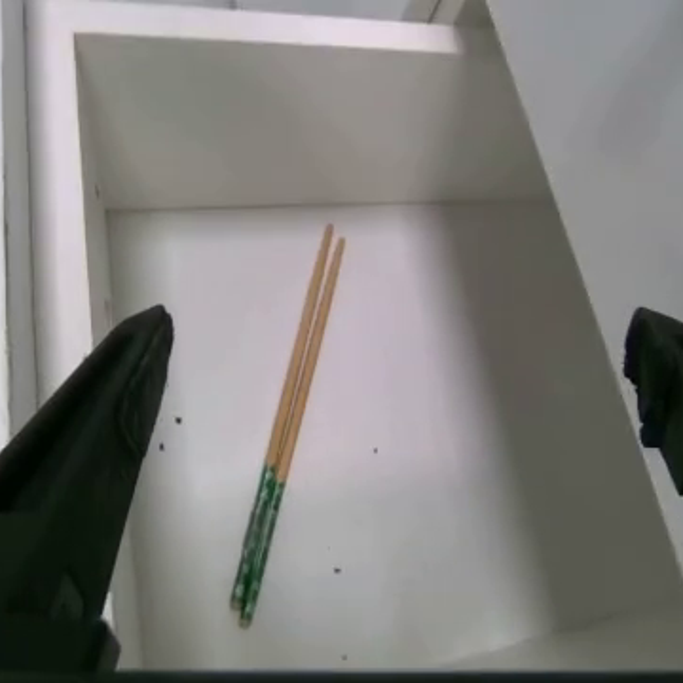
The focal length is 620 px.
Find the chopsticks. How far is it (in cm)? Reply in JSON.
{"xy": [293, 408], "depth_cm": 35.5}
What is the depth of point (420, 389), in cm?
37.7
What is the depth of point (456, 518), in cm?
35.3
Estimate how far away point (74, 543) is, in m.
0.079
